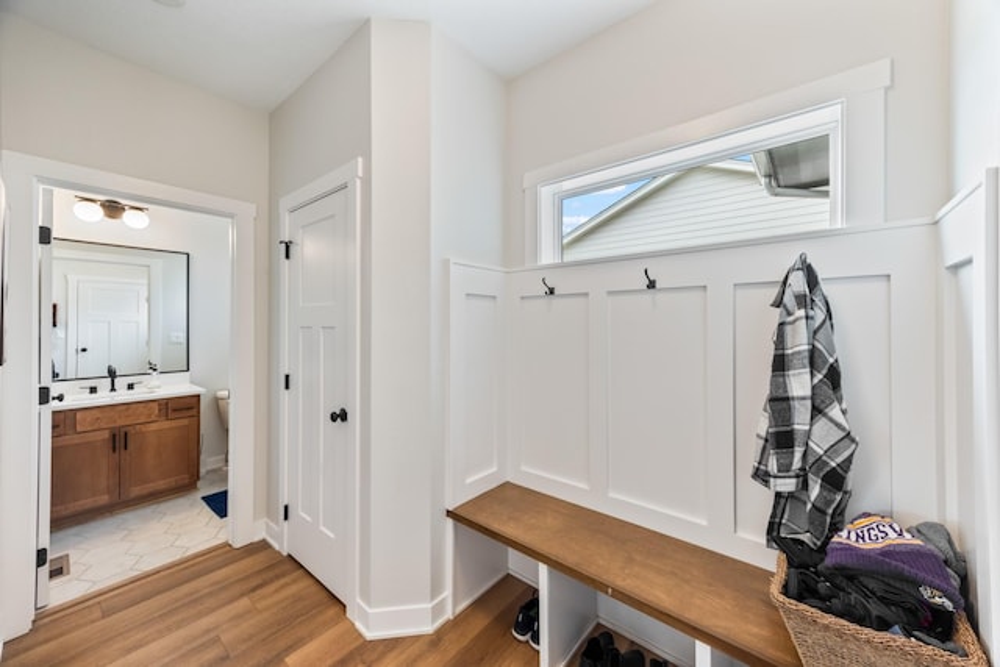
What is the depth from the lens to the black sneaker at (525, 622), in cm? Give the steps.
Opposite edges: (533, 594), (523, 642)
Real size across the line of sight ≈ 21.2 cm
Size in pixels = √((533 − 523)² + (642 − 594)²) = 49 px
Focal length ≈ 390 px
Distance = focal length × real size ÷ size in pixels = 390 × 21.2 ÷ 49 = 168.7 cm
